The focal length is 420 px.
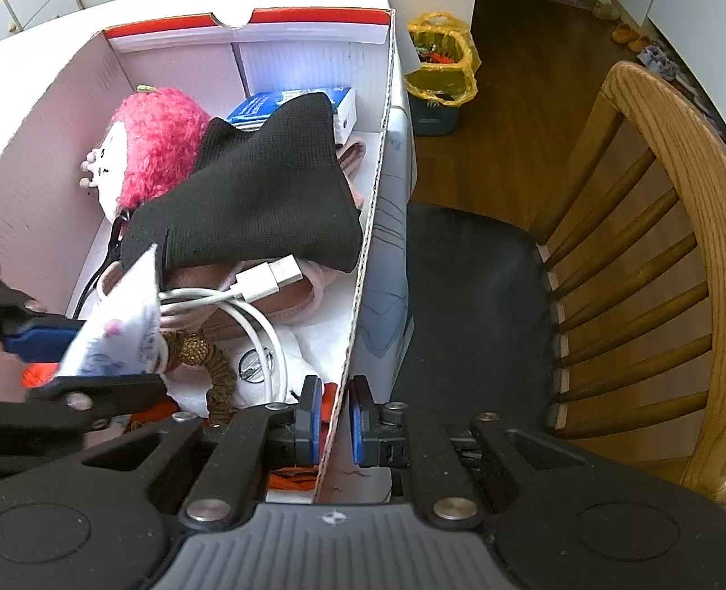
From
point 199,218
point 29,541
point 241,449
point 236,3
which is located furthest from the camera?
point 236,3

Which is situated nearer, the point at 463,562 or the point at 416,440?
the point at 463,562

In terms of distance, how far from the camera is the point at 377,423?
10.4 cm

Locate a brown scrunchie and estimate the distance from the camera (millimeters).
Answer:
(207, 354), 199 millimeters

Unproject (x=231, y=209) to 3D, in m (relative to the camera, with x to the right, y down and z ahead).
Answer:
(-0.060, -0.040, 0.181)

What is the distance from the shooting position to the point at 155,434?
77mm

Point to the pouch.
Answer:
(123,320)

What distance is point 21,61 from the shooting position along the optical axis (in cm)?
46.0

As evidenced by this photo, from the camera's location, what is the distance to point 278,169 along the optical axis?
19.0 cm

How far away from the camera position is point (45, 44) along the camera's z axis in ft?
1.52

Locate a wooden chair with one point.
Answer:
(701, 247)

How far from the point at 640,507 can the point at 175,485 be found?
0.08 m

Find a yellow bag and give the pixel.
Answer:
(441,57)

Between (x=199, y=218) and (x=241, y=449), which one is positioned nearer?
(x=241, y=449)

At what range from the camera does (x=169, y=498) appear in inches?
2.45

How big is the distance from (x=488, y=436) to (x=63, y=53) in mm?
721

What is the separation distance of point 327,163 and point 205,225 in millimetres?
67

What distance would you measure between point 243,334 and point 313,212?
0.248 feet

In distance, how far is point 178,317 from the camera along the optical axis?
184mm

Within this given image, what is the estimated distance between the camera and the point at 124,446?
69 millimetres

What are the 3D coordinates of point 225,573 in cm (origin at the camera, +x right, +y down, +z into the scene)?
(-1.7, 3.6, 4.2)
